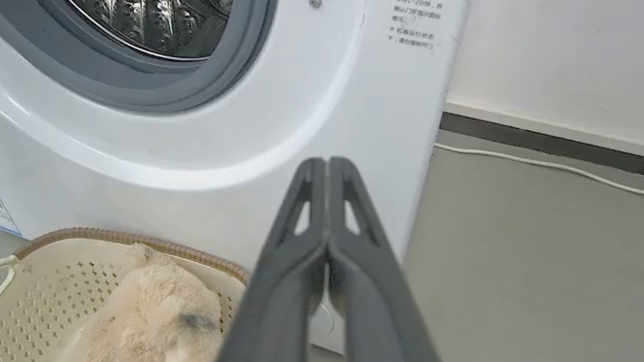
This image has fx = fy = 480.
I'm trying to figure out if the spot at (614, 274) or the spot at (620, 170) is closer to the camera. Which? The spot at (614, 274).
Who's closer to the camera, the spot at (493, 78) or the spot at (453, 270)? The spot at (453, 270).
What is the distance between the camera and the spot at (431, 233)? 30.6in.
What's the extra depth of the spot at (538, 132) beyond the spot at (5, 37)? 17.4in.
Tell me the distance between the spot at (453, 270) and the spot at (431, 233). 2.8in.
